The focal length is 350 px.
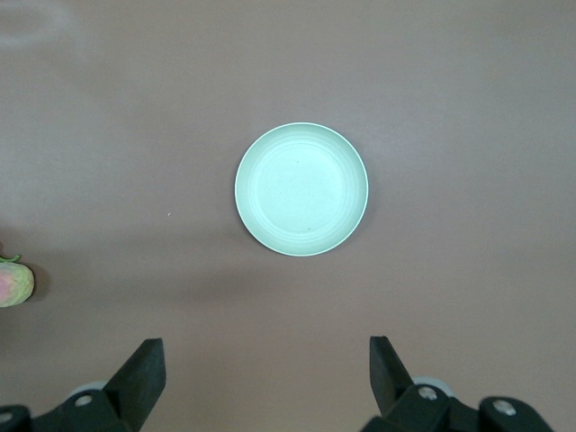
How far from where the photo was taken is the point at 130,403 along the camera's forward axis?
0.118m

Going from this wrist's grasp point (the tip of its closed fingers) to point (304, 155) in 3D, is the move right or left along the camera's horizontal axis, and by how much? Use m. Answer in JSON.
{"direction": "right", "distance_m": 0.036}

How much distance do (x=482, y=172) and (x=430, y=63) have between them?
8.24 inches

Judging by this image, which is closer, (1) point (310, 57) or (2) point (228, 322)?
(1) point (310, 57)

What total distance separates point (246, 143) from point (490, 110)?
0.428m

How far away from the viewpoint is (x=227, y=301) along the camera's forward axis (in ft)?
2.076

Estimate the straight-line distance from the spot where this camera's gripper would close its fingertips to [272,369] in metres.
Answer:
0.529

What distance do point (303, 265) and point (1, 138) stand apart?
581 millimetres

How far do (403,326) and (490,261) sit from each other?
0.195 m

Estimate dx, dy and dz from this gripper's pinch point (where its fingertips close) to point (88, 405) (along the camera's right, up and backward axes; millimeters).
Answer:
(-48, 5, 63)

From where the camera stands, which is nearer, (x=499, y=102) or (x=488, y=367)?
(x=499, y=102)

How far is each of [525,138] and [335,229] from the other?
367 millimetres

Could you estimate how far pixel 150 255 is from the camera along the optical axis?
627 millimetres

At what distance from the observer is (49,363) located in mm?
648

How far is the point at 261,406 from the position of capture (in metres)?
0.649

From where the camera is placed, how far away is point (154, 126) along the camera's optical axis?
0.607 metres

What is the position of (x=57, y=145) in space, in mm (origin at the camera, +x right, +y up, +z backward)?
(-413, 128, -611)

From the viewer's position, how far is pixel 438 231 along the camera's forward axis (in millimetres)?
618

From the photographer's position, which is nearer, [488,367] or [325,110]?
[325,110]

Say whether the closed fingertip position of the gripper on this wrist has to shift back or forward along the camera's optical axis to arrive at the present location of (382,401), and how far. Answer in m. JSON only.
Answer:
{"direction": "back", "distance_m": 0.036}

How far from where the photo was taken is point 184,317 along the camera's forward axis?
2.087ft

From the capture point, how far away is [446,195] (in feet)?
2.007

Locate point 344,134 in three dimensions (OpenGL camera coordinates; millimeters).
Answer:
(94, 144, -604)

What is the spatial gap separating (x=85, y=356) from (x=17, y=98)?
1.579ft

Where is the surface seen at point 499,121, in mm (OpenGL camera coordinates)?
(364, 166, -599)
